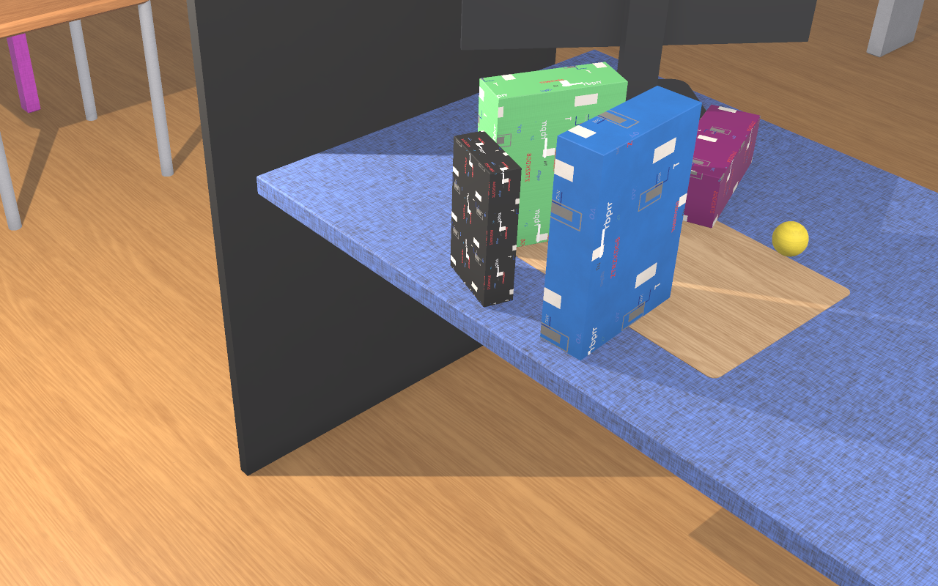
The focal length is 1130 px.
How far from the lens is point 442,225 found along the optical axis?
55.23 inches

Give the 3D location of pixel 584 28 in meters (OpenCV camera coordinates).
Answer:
(0.163, -0.374, 1.598)

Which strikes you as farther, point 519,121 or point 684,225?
point 684,225

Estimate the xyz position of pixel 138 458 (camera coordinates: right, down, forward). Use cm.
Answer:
(-56.2, 28.0, 191.6)

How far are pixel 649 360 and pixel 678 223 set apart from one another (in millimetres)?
154

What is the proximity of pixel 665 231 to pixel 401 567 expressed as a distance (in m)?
0.786

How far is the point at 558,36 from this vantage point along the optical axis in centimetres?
159.9

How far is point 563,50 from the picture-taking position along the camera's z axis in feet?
11.139

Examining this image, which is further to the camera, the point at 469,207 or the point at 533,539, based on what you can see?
the point at 533,539

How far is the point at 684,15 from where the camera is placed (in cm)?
160.7

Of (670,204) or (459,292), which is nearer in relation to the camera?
(670,204)

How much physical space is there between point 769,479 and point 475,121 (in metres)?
0.773

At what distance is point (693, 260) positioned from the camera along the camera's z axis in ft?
4.444

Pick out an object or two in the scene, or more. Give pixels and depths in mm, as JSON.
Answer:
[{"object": "ball", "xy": [790, 239], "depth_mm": 1340}]

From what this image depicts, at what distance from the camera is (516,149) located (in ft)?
4.217

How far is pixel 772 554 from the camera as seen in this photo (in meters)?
1.785

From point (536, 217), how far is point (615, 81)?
0.186 metres

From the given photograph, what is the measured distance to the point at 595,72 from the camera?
130.5cm
